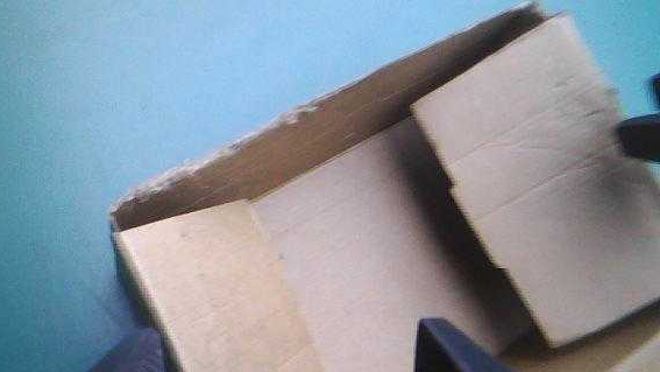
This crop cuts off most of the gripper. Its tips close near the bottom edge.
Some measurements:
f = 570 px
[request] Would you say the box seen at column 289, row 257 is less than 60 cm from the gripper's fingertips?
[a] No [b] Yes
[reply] [b]
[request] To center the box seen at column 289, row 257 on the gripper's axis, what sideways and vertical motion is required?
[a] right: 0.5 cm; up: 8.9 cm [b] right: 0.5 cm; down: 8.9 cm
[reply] [b]
